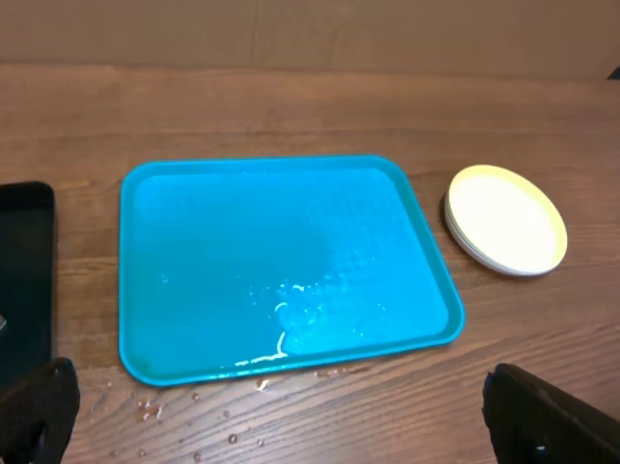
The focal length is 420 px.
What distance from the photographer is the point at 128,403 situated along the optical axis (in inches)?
16.20

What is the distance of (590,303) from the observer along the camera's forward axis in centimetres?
61.4

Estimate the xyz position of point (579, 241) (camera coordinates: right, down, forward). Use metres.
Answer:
(0.418, 0.014, 0.679)

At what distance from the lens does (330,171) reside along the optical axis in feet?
2.109

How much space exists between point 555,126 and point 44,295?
90.7 cm

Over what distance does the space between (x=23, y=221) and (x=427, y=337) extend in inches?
20.24

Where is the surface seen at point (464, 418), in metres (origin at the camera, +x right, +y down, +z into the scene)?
(0.173, 0.210, 0.482)

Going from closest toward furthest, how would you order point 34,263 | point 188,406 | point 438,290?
point 188,406 < point 34,263 < point 438,290

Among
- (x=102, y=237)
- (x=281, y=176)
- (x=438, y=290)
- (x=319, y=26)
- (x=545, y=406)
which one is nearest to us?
(x=545, y=406)

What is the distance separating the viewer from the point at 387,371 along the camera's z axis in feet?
1.615

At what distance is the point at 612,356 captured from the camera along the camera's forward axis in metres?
0.572

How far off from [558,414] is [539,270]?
23.11 inches

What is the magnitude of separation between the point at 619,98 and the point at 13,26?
1169 mm

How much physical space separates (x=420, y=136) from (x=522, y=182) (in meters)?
0.178

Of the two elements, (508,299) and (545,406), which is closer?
(545,406)

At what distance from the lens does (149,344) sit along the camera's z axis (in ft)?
1.460

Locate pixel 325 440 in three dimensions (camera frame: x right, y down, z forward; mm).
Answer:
(16, 216, 436)

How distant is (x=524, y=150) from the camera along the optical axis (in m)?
0.778

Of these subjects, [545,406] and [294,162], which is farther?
[294,162]

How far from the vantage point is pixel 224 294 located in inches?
19.54

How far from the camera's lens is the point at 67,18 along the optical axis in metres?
0.606

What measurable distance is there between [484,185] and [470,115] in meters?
0.192
